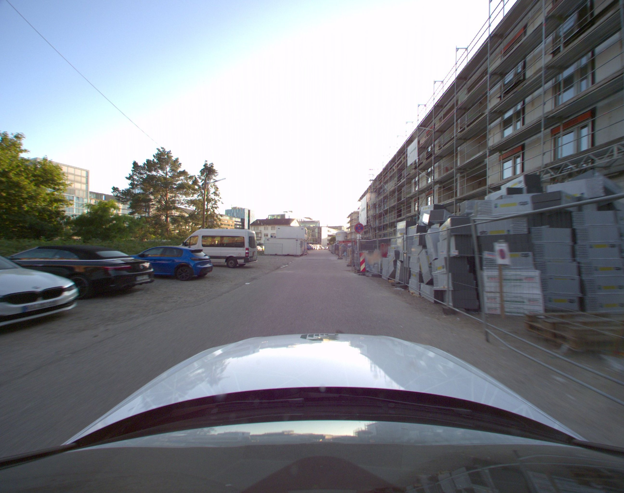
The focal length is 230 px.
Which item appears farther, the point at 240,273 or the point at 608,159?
the point at 240,273

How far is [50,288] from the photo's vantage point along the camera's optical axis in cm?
464

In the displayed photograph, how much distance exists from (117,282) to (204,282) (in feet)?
11.3

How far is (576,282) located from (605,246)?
46.1 inches

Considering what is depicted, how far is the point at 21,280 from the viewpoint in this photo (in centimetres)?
448

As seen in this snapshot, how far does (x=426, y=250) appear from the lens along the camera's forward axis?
7.03m

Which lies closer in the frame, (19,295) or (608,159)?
(19,295)

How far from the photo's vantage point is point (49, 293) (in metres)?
4.57

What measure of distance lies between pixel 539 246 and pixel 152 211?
49.6 metres

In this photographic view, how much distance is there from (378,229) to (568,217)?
117ft

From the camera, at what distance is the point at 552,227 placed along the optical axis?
5659 mm

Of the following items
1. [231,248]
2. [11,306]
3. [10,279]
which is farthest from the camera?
[231,248]

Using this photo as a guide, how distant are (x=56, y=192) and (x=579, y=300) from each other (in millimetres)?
31483

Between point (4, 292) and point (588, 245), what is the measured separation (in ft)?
39.7

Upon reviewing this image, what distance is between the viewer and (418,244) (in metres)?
7.72

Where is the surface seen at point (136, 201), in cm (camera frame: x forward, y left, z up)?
(3341, 2571, 621)

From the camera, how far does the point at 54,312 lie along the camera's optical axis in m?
4.69

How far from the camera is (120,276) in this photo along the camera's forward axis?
21.8ft

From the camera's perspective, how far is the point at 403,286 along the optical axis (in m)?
8.69

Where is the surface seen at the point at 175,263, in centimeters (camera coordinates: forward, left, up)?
(995, 600, -77)

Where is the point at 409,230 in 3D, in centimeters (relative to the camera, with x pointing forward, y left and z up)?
(1039, -415, 67)

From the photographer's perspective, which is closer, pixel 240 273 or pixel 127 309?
pixel 127 309

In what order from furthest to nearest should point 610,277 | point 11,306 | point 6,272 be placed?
point 610,277 > point 6,272 > point 11,306
